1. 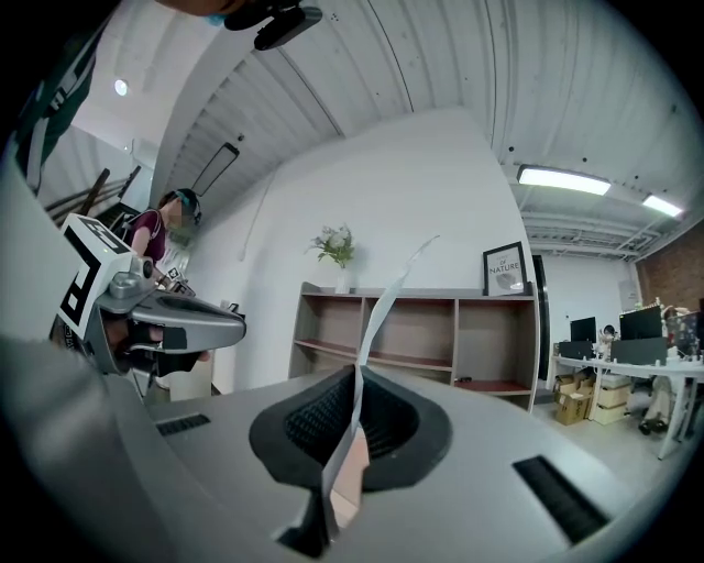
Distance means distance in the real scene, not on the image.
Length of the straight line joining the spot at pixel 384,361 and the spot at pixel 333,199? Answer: 104.6 cm
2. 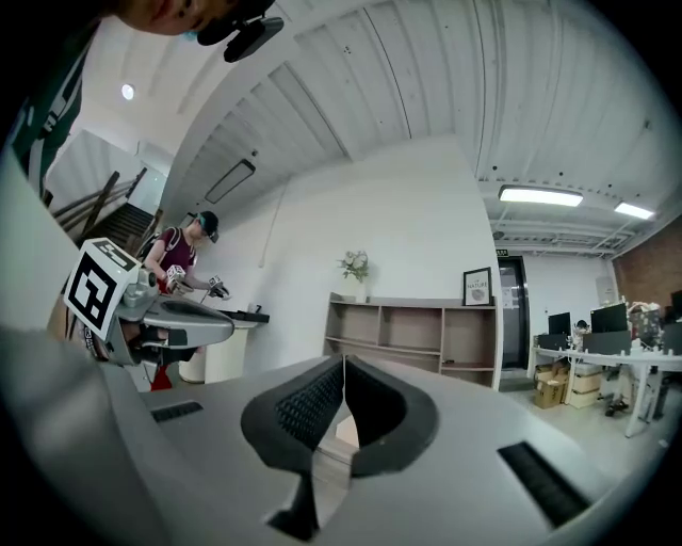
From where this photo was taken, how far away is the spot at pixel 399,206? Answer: 116.3 cm
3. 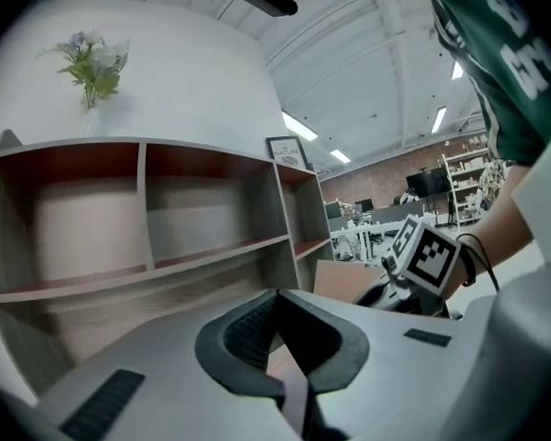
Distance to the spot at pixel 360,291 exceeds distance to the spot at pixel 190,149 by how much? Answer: 7.9 cm
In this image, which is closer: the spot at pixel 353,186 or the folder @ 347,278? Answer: the folder @ 347,278
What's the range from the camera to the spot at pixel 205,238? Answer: 35.9 cm
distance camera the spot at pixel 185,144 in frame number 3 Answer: 23.3 cm
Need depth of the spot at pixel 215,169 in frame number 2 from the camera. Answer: 191.1 cm
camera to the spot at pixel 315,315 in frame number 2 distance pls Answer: 119.5 cm
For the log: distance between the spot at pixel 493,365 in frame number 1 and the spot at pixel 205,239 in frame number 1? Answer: 418.1 cm
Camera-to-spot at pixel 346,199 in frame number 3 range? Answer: 504.4 cm
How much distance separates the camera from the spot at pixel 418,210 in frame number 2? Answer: 108.1 cm
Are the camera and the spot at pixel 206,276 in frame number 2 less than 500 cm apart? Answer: yep
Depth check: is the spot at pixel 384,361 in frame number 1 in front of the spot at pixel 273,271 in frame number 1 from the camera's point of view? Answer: yep
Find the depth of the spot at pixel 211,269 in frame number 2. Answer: 251.4 cm
